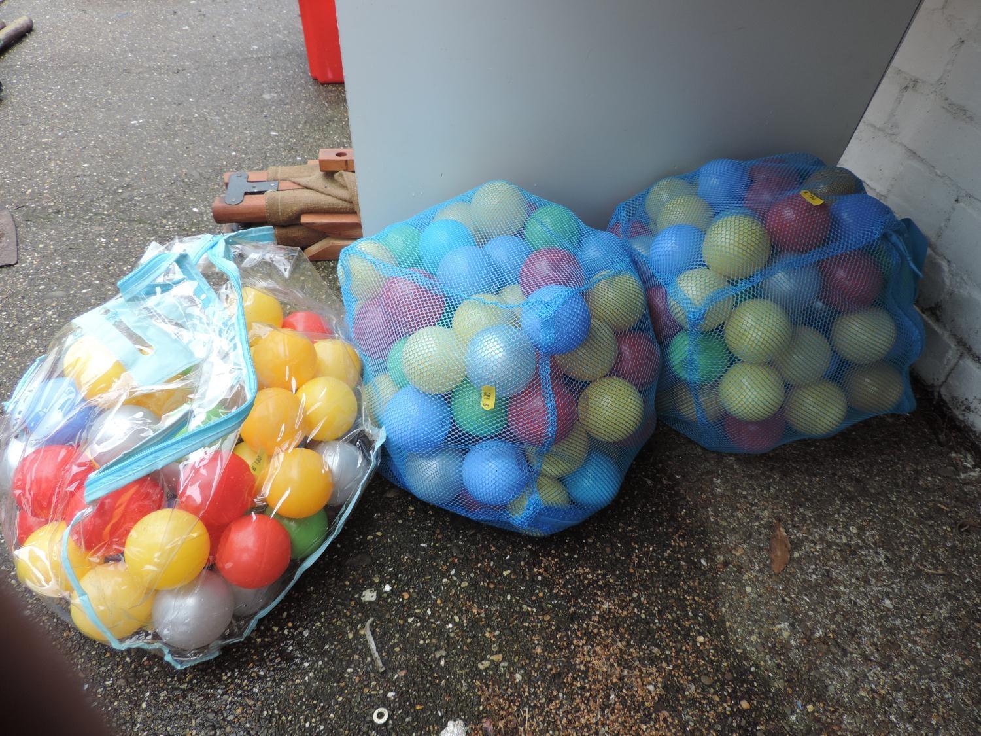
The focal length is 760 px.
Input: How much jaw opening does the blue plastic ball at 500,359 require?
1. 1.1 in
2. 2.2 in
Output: 2
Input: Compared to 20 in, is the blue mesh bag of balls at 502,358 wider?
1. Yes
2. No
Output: 2
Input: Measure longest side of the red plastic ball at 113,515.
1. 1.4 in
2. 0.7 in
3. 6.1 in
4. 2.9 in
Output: 4
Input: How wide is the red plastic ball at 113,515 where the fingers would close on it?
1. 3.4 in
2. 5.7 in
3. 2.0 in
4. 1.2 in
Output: 3
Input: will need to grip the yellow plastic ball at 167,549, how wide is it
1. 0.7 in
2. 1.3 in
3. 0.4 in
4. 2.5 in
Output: 4
